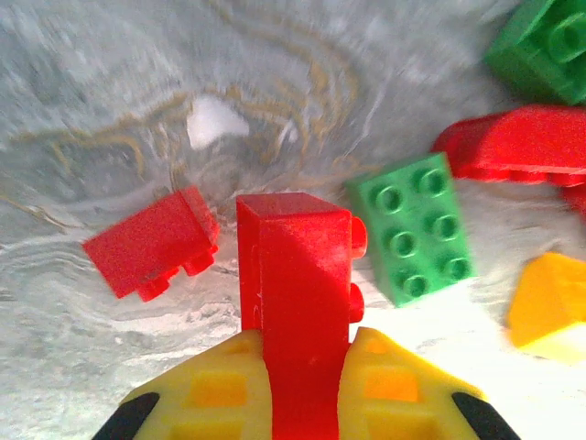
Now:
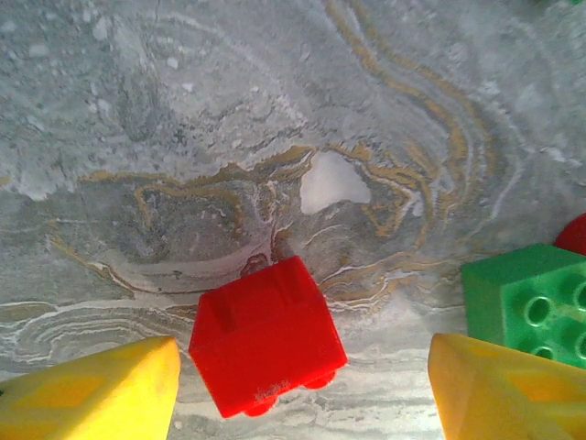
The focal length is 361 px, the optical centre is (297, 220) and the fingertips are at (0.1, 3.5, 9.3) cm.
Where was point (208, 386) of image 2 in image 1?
[102, 273]
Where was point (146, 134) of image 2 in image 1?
[54, 98]
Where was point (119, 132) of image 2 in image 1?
[33, 99]
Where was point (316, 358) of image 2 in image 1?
[186, 244]
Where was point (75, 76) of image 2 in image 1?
out of view
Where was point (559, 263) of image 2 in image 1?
[414, 161]
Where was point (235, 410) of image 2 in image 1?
[126, 290]
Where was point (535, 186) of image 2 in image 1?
[399, 105]
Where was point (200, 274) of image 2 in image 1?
[115, 208]
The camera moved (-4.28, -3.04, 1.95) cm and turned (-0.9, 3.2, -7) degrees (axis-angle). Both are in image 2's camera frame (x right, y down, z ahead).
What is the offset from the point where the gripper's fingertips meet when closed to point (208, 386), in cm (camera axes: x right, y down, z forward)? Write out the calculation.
In image 1: (102, 273)
Lens distortion: small
With the camera's turn undone = (102, 273) rotated by (0.9, -3.2, 7) degrees = (71, 243)
Parallax in y = 243 - 386 = -143 px
Pixels from centre = 243 - 220 = 23 px
Depth = (focal length × move down - pixels from centre × move ahead) / parallax = (361 × (-3.04) - 23 × 1.95) / (-143) = (-1097.44 - 44.85) / (-143) = -1142.29 / (-143) = 8.0 cm
Right of the camera = (x - centre x) × depth / focal length = (208 - 297) × 8.0 / 361 = -2.0 cm
Down from the camera = (y - centre y) × depth / focal length = (386 - 220) × 8.0 / 361 = 3.7 cm
From the fingertips = (right, down, depth) - fingertips = (-2.0, 3.7, 8.0) - (0.1, 3.5, 9.3) = (-2.1, 0.2, -1.3) cm
If I closed now, would that point be between the fingertips? maybe
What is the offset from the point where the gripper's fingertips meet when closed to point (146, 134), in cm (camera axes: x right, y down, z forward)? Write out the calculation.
In image 1: (54, 98)
Lens distortion: small
With the camera's turn undone = (54, 98) rotated by (0.9, -3.2, 7) degrees = (40, 55)
Parallax in x = 40 - 146 = -106 px
Pixels from centre = 40 - 297 = -257 px
Depth = (focal length × move right - pixels from centre × move ahead) / parallax = (361 × (-4.28) - (-257) × 1.95) / (-106) = (-1545.08 - (-501.15)) / (-106) = -1043.93 / (-106) = 9.8 cm
Right of the camera = (x - centre x) × depth / focal length = (146 - 297) × 9.8 / 361 = -4.1 cm
Down from the camera = (y - centre y) × depth / focal length = (134 - 220) × 9.8 / 361 = -2.3 cm
From the fingertips = (right, down, depth) - fingertips = (-4.1, -2.3, 9.8) - (0.1, 3.5, 9.3) = (-4.2, -5.8, 0.5) cm
If I closed now, would that point be between the fingertips? no
